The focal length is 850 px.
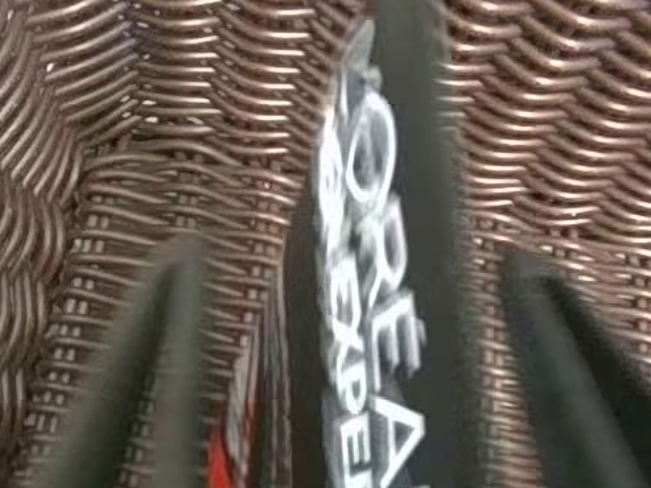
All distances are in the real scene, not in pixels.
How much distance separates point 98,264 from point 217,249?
0.096ft

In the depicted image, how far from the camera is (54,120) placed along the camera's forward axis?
7.55 inches

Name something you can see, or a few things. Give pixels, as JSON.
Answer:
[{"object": "dark packet", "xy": [382, 363]}]

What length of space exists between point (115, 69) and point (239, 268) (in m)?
0.056

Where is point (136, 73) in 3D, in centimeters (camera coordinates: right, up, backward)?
(-4.4, 4.0, -19.9)

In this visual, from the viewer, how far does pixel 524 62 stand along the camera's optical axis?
0.180 metres

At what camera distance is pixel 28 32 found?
0.169 metres

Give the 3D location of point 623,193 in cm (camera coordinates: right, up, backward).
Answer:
(7.4, 1.2, -21.7)

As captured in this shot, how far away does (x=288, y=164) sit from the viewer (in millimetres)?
221

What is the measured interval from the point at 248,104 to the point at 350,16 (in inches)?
1.60

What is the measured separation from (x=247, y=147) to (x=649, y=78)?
0.311 ft

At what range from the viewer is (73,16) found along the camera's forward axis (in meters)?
0.174

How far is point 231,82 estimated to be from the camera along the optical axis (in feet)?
0.657

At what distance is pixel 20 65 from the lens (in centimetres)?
17.0

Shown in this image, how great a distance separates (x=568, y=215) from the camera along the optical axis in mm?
226
